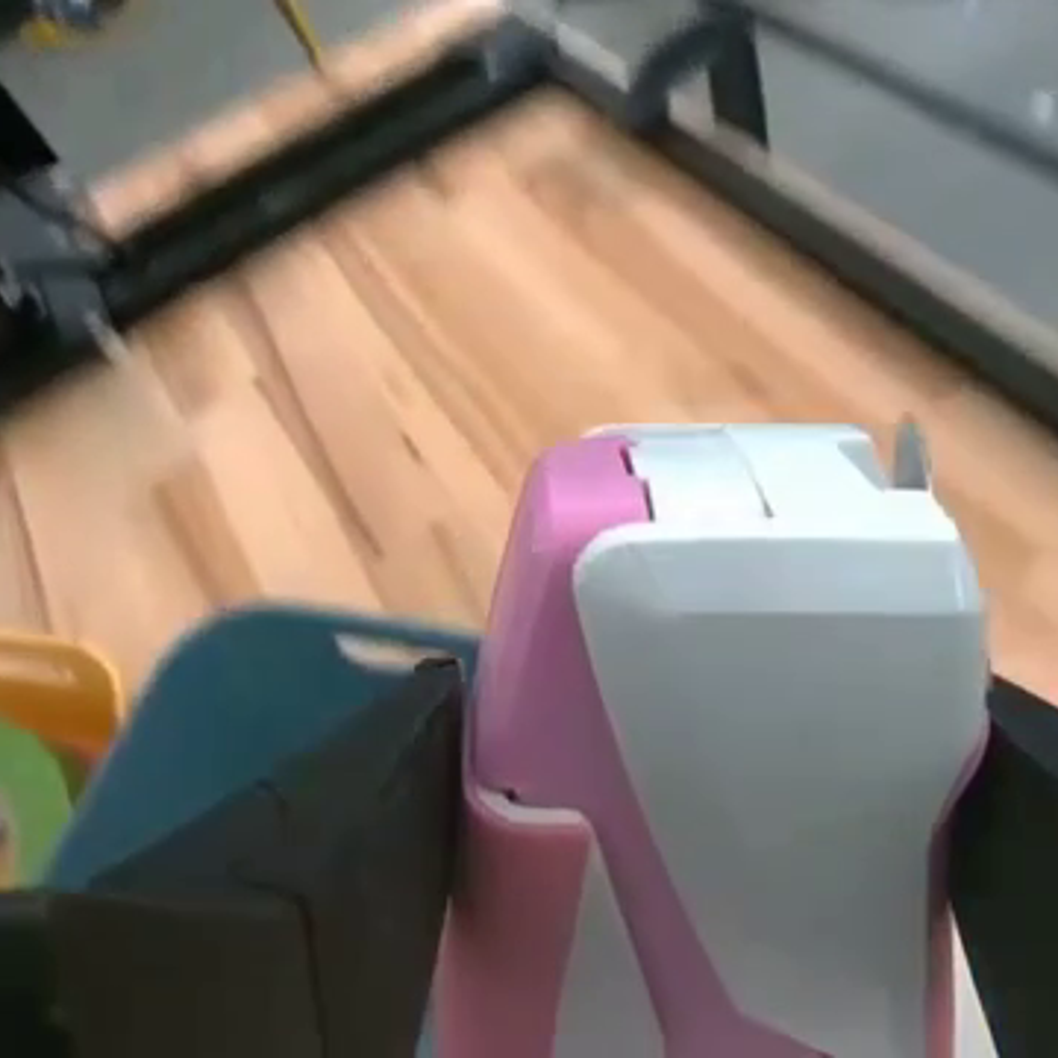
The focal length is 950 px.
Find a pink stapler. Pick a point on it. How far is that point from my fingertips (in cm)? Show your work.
Where the fingertips would meet: pixel (686, 697), depth ≈ 10.9 cm
Pink stapler: pixel (730, 715), depth ≈ 7.8 cm
Ahead = object depth − fingertip depth = 7.8 − 10.9 = -3.1 cm
Right of the fingertips ≈ 0.1 cm
Down from the fingertips ≈ -0.4 cm
Total distance = √(ahead² + right² + down²) = √((-3.1)² + 0.1² + (-0.4)²) = 3.1 cm
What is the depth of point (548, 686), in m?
0.080
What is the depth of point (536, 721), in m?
0.081
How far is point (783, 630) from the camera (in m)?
0.076
